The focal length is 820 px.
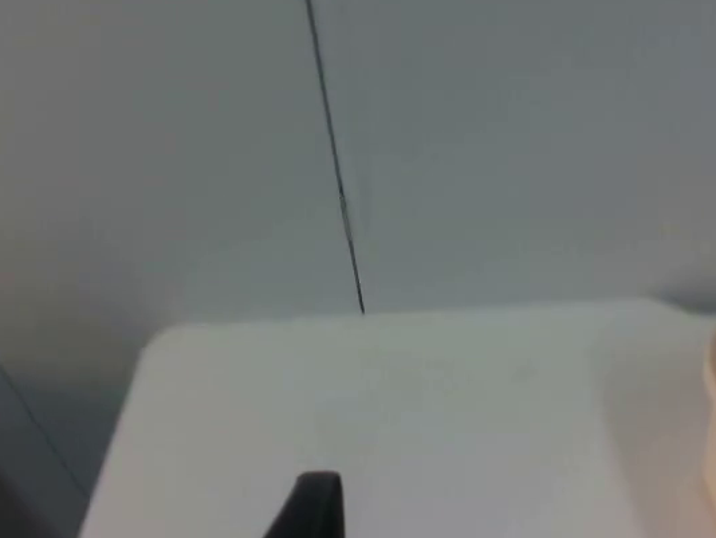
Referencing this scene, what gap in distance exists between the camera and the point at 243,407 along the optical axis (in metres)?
0.728

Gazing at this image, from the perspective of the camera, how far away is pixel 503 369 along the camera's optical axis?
72.7cm

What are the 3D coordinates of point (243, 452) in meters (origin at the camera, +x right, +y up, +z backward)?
(-0.096, -0.155, -0.688)

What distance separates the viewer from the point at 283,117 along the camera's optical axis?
666 mm

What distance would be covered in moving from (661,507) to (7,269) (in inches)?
23.99

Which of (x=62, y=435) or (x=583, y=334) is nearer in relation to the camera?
(x=583, y=334)

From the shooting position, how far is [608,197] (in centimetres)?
70.5

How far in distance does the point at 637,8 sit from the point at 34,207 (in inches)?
20.53

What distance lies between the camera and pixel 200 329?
0.819m

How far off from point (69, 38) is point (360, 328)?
0.356 m

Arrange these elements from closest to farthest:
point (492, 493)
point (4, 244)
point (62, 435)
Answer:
point (492, 493)
point (4, 244)
point (62, 435)

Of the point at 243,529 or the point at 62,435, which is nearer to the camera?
the point at 243,529

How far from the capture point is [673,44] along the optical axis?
612 mm

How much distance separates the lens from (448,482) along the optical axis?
25.13 inches

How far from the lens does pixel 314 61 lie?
0.631 metres

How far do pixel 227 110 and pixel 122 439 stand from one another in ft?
0.976

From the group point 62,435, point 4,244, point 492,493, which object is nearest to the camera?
point 492,493

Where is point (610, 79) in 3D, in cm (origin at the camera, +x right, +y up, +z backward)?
(19.2, 14.3, -63.3)

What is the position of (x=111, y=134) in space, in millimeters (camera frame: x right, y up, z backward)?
(-202, 110, -684)

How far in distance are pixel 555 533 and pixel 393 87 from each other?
1.167 ft

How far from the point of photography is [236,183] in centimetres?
71.1

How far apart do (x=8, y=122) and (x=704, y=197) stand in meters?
0.580

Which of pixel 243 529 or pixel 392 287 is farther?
pixel 392 287
